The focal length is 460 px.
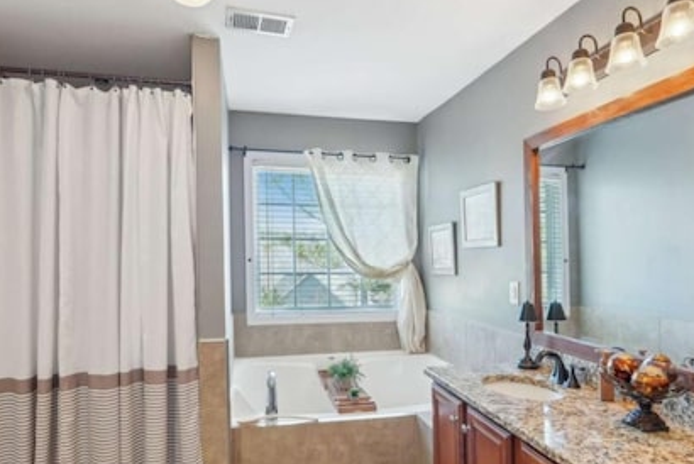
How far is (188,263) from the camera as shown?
2306 mm

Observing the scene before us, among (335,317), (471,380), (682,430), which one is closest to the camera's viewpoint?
(682,430)

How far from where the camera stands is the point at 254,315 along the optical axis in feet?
11.9

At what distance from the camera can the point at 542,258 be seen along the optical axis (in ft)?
7.60

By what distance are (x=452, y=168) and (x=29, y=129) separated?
253cm

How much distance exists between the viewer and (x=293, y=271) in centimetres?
374

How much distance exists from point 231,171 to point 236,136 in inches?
11.5

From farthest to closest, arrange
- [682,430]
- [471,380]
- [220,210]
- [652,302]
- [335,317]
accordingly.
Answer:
1. [335,317]
2. [220,210]
3. [471,380]
4. [652,302]
5. [682,430]

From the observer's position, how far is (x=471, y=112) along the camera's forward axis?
3.04m

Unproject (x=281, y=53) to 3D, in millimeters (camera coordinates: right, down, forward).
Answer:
(-364, -988, 2628)

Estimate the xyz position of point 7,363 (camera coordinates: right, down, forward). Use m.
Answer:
(-1.61, 0.63, 2.12)

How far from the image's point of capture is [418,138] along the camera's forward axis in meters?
3.94

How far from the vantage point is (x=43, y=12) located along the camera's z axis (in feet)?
7.26

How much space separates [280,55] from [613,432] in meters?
2.38

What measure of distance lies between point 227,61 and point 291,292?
1.80 metres

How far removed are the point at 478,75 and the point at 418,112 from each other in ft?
2.66

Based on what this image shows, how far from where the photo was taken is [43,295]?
216 cm

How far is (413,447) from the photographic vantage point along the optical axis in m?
2.60

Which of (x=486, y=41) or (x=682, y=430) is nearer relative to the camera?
(x=682, y=430)

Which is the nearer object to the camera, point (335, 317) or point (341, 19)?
point (341, 19)

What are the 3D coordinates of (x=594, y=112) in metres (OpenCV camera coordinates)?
(1.05, -0.50, 1.97)

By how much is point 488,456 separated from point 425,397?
1.82m
